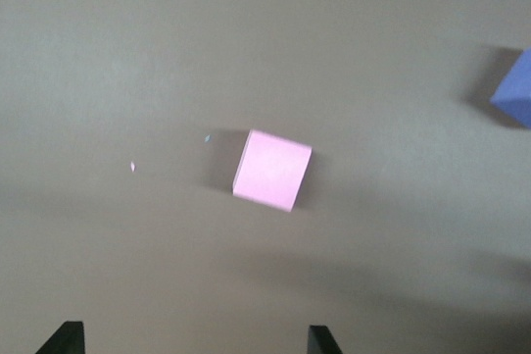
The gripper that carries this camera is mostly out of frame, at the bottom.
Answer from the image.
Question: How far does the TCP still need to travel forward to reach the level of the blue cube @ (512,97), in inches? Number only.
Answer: 8.7

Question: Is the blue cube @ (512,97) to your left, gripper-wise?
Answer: No

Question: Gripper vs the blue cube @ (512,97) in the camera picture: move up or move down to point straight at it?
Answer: up

